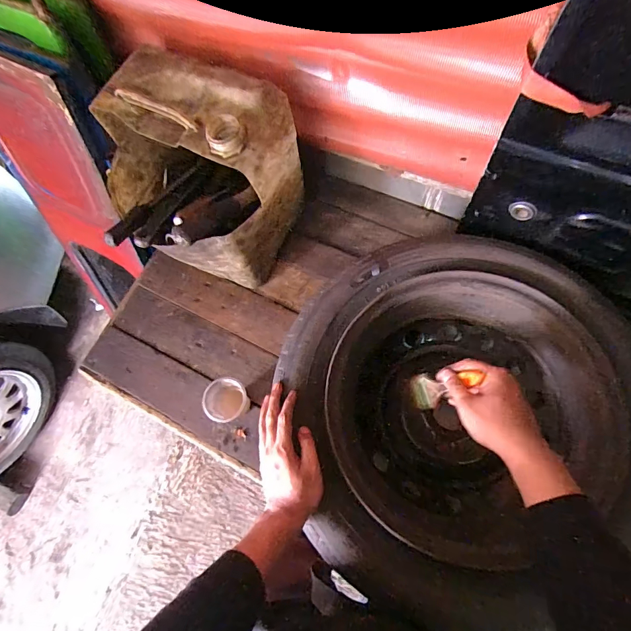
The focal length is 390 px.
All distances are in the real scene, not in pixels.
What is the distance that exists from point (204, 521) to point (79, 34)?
50.04 inches

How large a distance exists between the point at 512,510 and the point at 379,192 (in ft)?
2.063

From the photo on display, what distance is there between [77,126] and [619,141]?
2.536ft

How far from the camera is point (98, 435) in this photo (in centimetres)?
147.3

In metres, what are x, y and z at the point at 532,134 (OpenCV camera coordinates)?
(0.252, -0.210, 0.453)

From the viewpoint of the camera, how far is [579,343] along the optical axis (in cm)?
53.2

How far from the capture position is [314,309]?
59.2 cm

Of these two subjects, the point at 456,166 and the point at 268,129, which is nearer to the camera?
the point at 268,129

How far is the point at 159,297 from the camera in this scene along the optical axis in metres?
0.802

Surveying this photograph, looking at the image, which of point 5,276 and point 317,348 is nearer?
point 317,348

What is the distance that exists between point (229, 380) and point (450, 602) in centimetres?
42.4

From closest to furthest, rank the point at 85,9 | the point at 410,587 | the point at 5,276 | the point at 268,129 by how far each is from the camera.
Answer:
the point at 410,587 < the point at 268,129 < the point at 85,9 < the point at 5,276

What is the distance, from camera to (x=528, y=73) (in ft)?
1.323

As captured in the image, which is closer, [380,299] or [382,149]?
[380,299]

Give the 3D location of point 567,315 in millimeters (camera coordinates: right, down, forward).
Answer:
(345, 0, 535)

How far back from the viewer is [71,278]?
4.731ft

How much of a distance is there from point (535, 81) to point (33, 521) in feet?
5.964

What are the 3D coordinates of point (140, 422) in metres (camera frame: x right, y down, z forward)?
(-0.649, 0.396, 1.451)

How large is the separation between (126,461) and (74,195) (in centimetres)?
94.4

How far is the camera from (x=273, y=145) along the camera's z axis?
58.5 centimetres

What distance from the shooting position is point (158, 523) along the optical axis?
1.254 meters

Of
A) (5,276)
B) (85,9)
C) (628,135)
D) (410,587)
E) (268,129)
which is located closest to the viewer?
(628,135)

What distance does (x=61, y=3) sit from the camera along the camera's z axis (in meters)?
0.602
